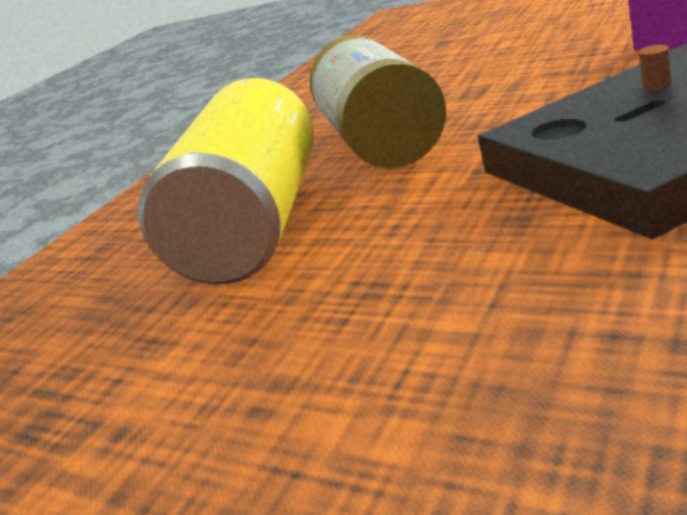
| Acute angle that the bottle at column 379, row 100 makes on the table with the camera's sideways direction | 77° |
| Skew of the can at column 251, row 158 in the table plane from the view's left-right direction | 84° |
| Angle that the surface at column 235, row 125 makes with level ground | 25° |
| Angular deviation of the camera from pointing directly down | 62° |
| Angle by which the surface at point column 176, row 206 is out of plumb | 0° |
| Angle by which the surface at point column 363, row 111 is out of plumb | 0° |
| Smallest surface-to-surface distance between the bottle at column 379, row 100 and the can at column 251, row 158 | 1 cm |
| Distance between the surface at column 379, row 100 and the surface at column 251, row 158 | 10 cm |
